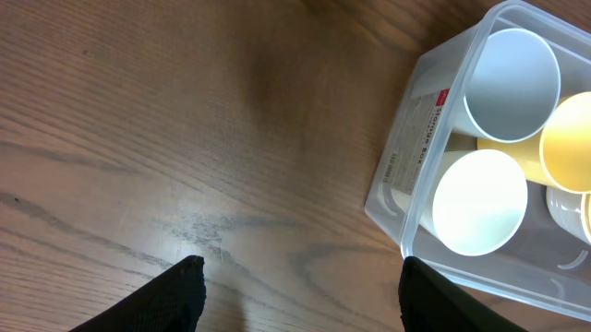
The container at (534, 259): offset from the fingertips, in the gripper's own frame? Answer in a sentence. It's 10.5 inches right, 6.6 inches down and 7.3 inches forward.
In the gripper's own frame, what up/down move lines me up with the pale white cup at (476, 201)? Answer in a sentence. Move 1.8 inches down.
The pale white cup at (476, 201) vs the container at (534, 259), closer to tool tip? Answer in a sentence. The pale white cup sits closer.
